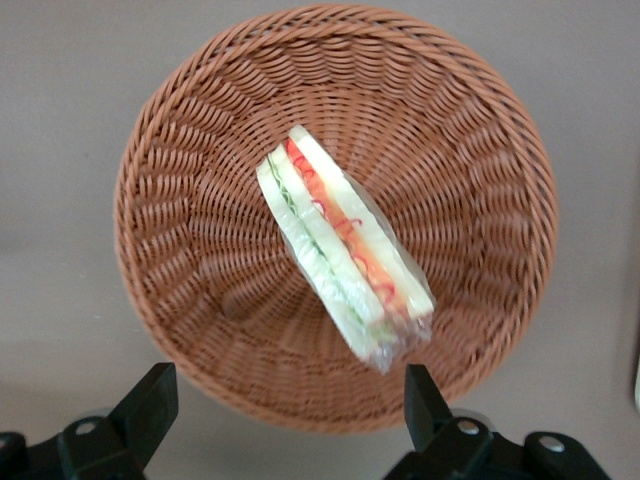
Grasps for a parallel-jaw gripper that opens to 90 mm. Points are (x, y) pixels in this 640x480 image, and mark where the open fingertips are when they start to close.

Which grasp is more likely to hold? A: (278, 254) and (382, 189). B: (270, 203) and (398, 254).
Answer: A

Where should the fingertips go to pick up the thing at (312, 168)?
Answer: [[289, 271], [392, 197]]

